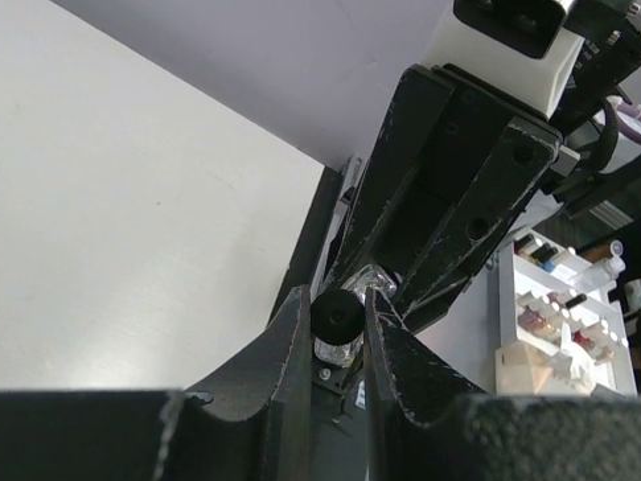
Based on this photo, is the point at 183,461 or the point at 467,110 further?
the point at 467,110

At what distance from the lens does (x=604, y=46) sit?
0.777 ft

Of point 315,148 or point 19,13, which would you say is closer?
point 19,13

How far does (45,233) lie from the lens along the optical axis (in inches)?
22.05

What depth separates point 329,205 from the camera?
0.791m

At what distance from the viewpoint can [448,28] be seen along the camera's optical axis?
0.705 feet

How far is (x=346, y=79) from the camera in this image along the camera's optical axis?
0.767 meters

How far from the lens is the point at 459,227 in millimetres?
207

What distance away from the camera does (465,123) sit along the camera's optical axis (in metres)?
0.215

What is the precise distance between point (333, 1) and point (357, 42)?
64 mm

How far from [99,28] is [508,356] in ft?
2.592

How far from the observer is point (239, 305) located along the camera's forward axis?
0.628 meters

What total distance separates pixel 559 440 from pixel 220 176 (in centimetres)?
70.7

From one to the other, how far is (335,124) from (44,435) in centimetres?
82.1

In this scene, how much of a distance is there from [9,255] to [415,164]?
0.475 meters

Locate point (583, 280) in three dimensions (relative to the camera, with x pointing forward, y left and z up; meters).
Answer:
(0.908, -0.474, -0.072)

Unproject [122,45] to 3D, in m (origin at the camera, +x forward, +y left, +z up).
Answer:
(0.752, 0.284, 0.279)

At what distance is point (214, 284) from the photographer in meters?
0.627

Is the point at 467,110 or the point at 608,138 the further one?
the point at 608,138

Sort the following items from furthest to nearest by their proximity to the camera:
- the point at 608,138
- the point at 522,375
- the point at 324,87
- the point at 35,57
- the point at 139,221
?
1. the point at 324,87
2. the point at 522,375
3. the point at 35,57
4. the point at 139,221
5. the point at 608,138

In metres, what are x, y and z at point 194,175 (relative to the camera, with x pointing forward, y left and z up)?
(0.695, 0.165, 0.087)

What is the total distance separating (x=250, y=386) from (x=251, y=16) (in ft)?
2.414

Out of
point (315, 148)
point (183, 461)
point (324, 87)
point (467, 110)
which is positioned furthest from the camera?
point (315, 148)
